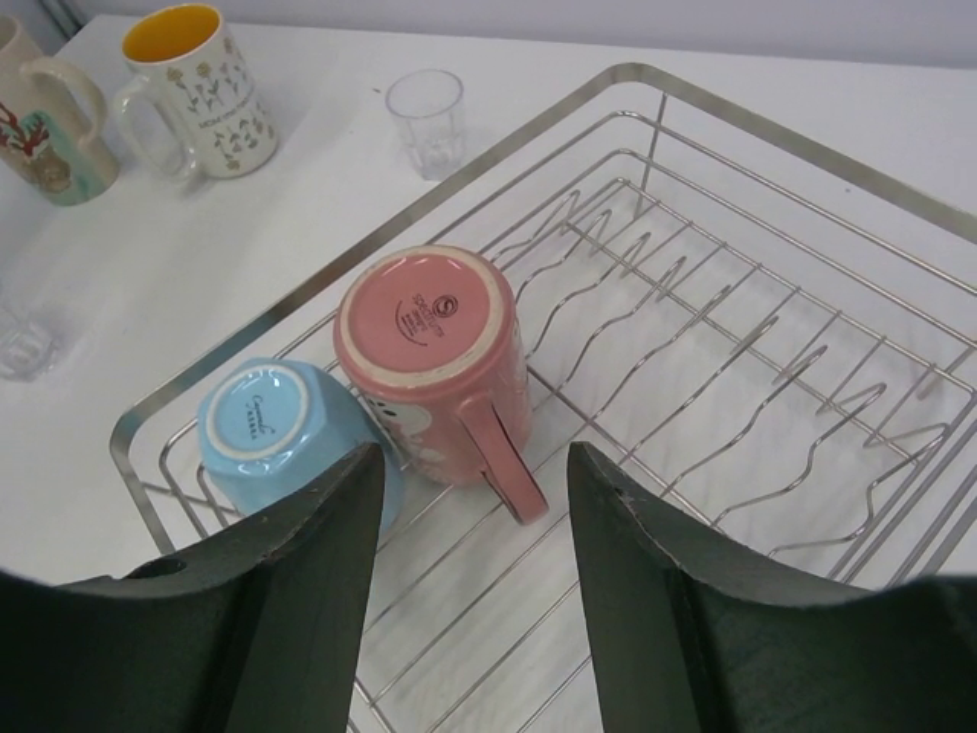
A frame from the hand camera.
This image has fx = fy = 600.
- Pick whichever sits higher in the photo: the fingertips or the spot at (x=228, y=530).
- In the photo, the fingertips appear higher than the spot at (x=228, y=530).
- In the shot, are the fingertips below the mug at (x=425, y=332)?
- Yes.
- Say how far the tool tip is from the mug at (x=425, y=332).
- The gap is 132 mm.
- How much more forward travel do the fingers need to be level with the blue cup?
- Close to 72 mm.
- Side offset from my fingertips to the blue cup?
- Best guess: 88 mm to the left.
